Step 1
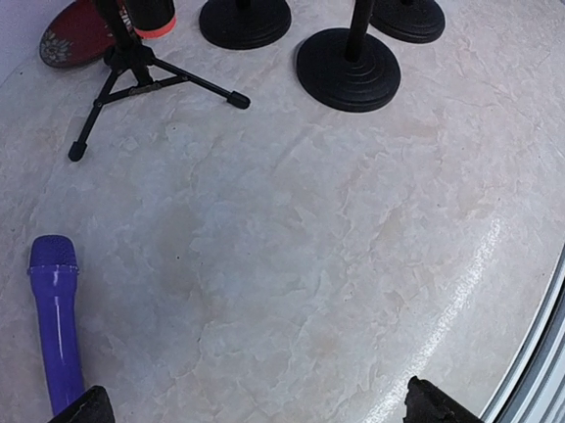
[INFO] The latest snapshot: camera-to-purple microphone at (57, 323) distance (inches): 10.1
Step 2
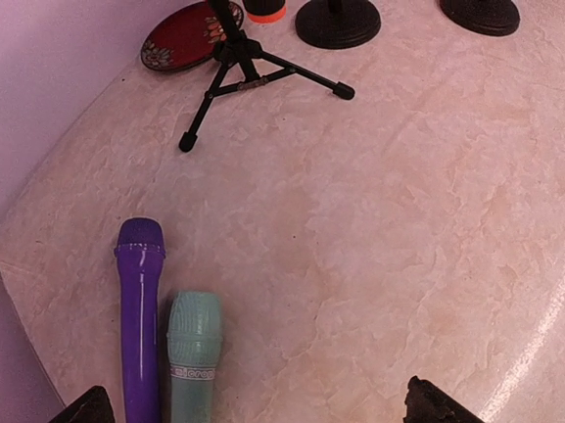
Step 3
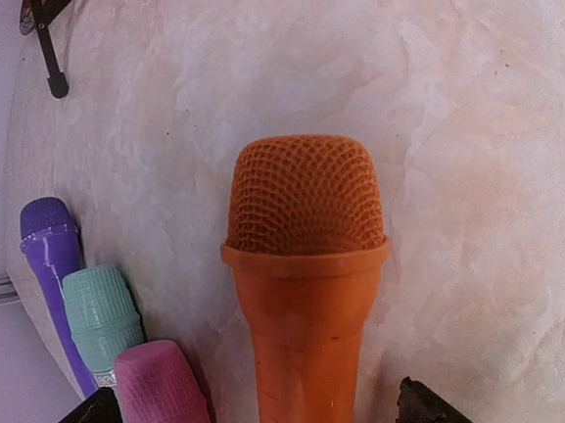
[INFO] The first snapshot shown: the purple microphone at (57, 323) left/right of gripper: left
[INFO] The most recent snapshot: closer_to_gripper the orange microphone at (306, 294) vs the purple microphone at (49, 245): orange microphone
